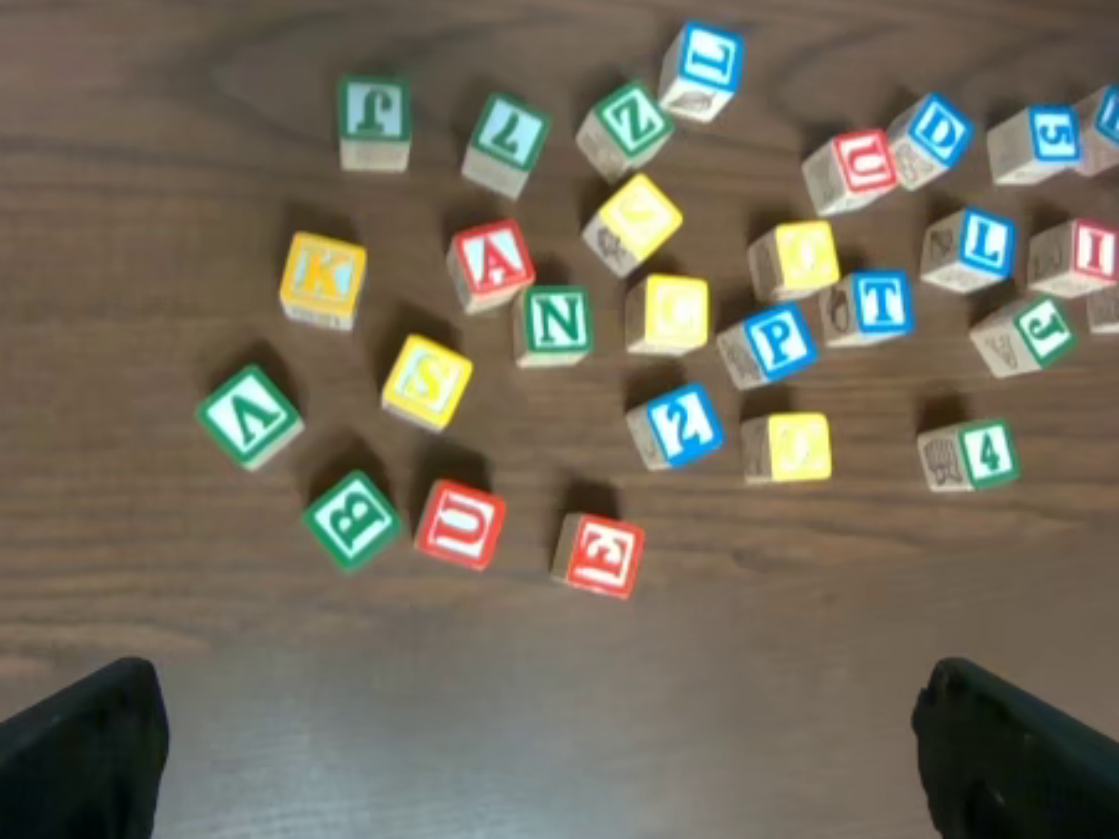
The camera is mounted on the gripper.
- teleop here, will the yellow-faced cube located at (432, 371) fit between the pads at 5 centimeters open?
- yep
